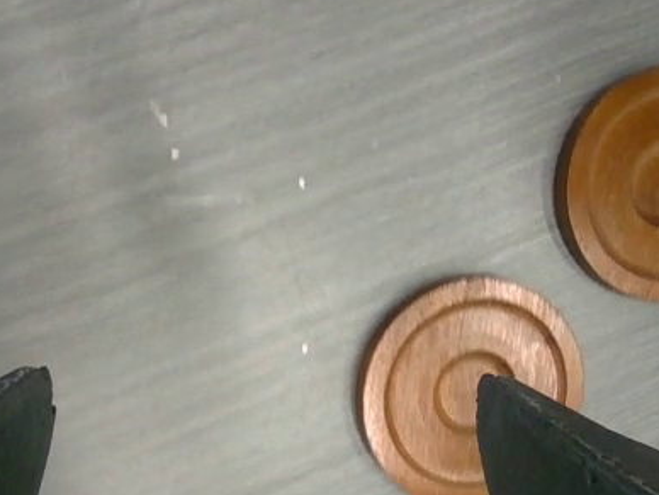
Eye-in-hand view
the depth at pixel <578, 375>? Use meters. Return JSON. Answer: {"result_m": 0.353}
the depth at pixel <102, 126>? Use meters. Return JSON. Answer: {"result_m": 0.300}
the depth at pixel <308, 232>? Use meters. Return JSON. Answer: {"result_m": 0.326}
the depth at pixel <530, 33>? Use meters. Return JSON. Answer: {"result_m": 0.345}
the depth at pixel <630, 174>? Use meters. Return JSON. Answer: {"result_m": 0.354}
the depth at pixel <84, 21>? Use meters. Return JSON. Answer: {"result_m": 0.296}
